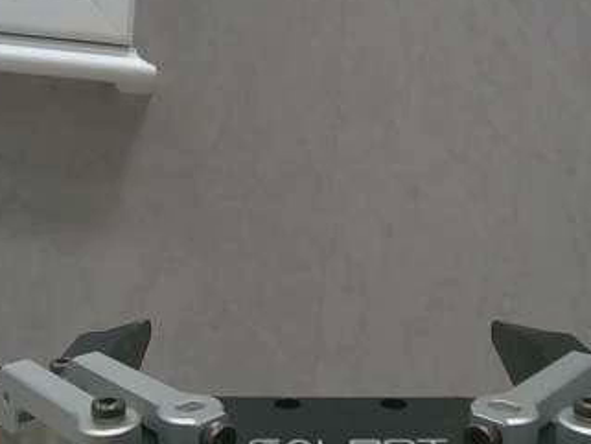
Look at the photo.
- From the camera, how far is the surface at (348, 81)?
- 599 millimeters.
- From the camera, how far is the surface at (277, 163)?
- 596 millimeters.
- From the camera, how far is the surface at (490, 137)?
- 635 millimeters.
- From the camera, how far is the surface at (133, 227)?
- 582 millimeters.
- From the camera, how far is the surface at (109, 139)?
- 569 millimeters.
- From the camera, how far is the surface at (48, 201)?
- 569 millimeters.
